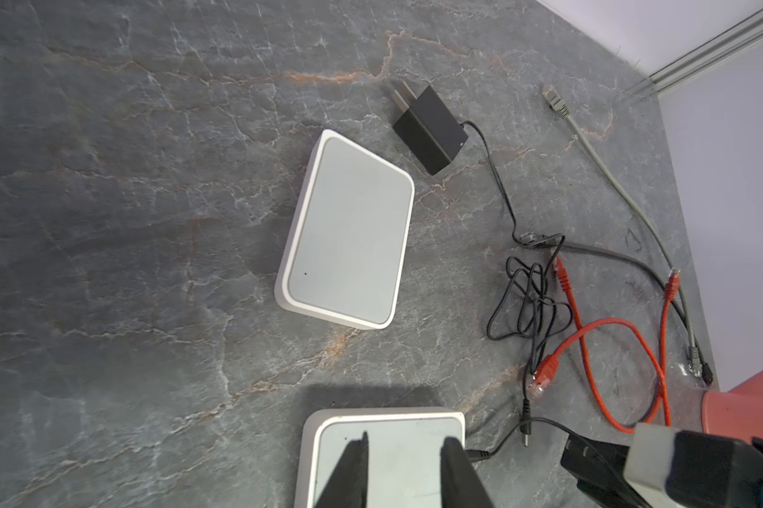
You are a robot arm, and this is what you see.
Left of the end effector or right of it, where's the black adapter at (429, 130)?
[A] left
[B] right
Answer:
[B] right
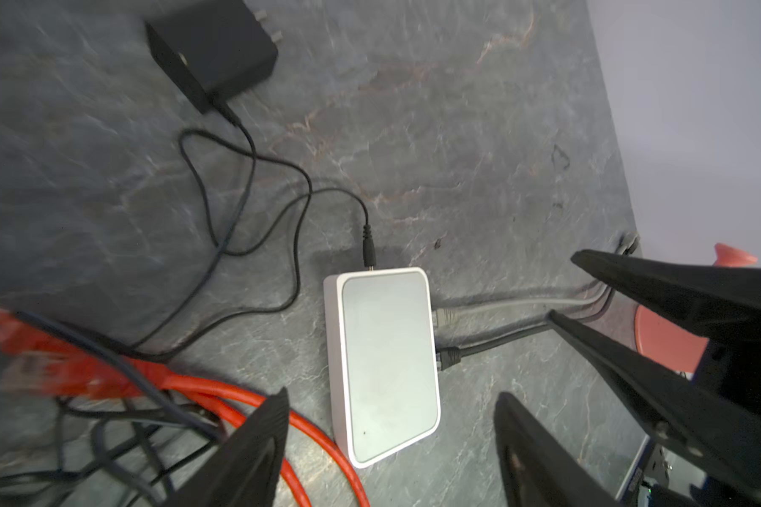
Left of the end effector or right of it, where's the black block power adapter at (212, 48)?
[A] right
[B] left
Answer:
[B] left
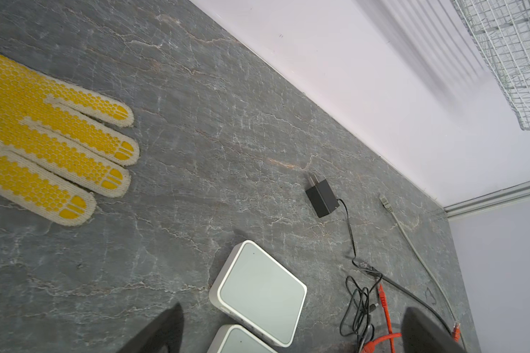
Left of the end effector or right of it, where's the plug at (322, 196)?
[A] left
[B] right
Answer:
[B] right
